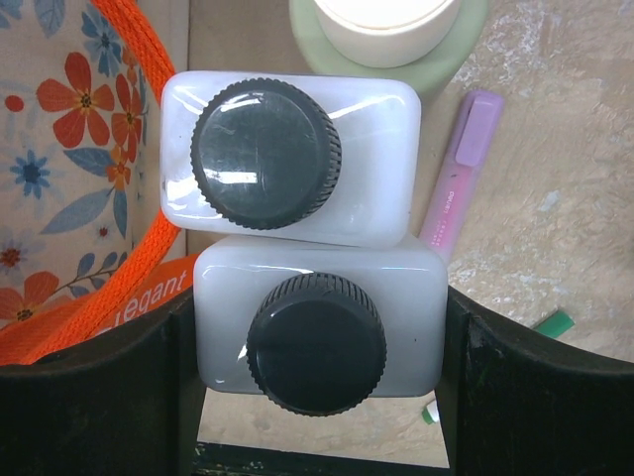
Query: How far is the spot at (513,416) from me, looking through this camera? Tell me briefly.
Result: Estimated at 77 mm.
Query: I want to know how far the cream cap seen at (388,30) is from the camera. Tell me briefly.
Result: Around 102 mm.
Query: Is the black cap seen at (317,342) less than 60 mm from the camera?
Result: No.
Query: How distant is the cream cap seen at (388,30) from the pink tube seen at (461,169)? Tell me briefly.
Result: 155 mm or so.
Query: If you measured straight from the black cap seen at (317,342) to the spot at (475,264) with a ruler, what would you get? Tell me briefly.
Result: roughly 205 mm
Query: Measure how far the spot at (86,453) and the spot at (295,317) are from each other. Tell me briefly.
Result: 46 mm or so.
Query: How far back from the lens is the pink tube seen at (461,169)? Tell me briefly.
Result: 241 mm from the camera.
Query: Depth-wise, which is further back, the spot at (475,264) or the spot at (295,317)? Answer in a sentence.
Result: The spot at (475,264) is farther.
